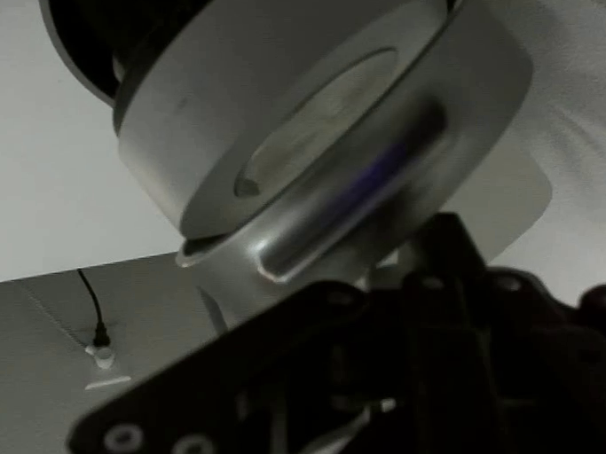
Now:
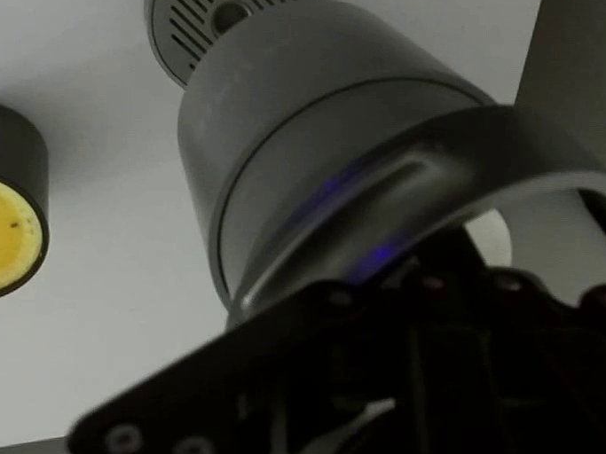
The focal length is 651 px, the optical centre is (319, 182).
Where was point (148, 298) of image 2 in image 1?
[40, 144]
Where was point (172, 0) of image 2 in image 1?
out of view
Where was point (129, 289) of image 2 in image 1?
[19, 135]
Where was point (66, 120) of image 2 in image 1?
out of view
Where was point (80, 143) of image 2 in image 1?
out of view
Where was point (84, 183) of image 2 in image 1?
out of view
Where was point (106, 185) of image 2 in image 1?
out of view
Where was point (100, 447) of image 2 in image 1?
on the gripper
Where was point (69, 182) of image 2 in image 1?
out of view
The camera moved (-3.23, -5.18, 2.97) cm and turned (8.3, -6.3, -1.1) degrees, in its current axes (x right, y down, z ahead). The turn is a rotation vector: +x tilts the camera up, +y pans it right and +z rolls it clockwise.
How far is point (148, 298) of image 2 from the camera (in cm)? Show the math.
Same point in image 1: (40, 144)
Lens distortion: small
Without the rotation = (40, 144) rotated by (-8.3, 6.3, 1.1) degrees = (121, 234)
Shift in y = 234 − 298 = -64 px
Pixels from centre = 234 − 182 = 52 px
Depth = (focal length × move down − pixels from centre × move ahead) ÷ shift = (651 × (-5.18) − 52 × 2.97) ÷ (-64) = (-3372.18 − 154.44) ÷ (-64) = -3526.62 ÷ (-64) = 55.1 cm
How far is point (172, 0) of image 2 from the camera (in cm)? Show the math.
Same point in image 1: out of view, so can't triangulate
Depth by eye ≈ 42.2 cm
